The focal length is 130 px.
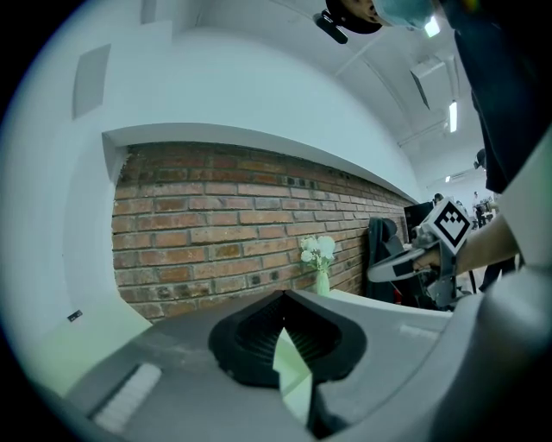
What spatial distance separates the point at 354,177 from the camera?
34.74 inches

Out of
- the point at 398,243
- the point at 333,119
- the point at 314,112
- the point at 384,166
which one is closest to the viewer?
the point at 314,112

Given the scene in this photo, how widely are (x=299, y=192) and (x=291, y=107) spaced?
402 mm

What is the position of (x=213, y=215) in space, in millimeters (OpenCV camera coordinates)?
(-232, -34, 434)

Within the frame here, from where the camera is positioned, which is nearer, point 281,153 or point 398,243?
point 281,153

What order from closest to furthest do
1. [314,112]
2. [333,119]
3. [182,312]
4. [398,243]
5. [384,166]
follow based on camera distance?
[182,312] < [314,112] < [333,119] < [398,243] < [384,166]

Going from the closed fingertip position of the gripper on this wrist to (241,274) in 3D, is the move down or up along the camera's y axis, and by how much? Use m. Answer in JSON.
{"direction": "down", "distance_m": 0.127}

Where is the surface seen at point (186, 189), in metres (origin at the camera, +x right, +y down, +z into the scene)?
(-0.329, -0.127, 0.401)

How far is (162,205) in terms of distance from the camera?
35.7cm

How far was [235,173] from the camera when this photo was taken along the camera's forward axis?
49.0 centimetres

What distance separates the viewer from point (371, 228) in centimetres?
70.6

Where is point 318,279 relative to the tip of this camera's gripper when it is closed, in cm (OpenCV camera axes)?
(16.0, 17.6, 40.7)

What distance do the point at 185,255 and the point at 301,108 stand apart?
0.781 meters

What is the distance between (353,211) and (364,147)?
47.2 centimetres

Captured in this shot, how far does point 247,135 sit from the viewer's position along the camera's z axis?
1.340ft

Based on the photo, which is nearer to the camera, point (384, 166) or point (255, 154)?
point (255, 154)

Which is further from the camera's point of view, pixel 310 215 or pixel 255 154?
pixel 310 215

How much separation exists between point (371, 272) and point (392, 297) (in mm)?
692

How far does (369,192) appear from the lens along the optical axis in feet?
3.206

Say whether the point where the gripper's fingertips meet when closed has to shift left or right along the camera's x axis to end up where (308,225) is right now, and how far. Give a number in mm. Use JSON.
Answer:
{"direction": "right", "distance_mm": 131}

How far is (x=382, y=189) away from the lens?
3.770 feet

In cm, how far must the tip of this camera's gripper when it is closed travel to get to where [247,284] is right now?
39.4

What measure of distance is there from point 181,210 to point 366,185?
49.14 inches

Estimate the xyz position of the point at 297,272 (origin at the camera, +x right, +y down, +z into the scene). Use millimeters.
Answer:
(78, 205, 544)

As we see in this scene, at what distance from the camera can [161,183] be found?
360mm

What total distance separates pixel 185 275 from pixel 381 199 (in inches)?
61.99

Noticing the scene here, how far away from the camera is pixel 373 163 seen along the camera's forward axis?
30.44 inches
